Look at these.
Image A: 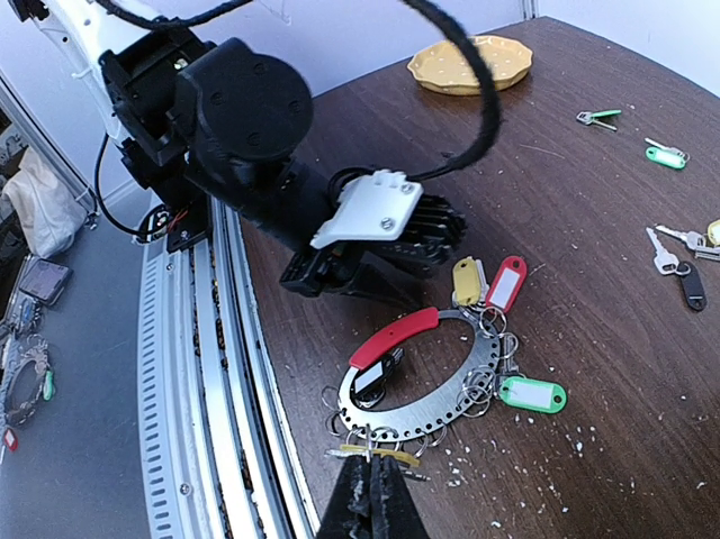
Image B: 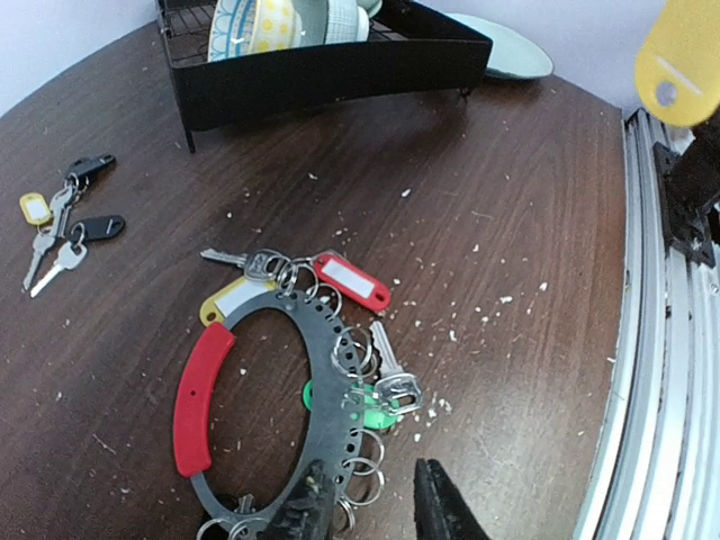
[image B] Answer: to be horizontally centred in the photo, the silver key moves right.
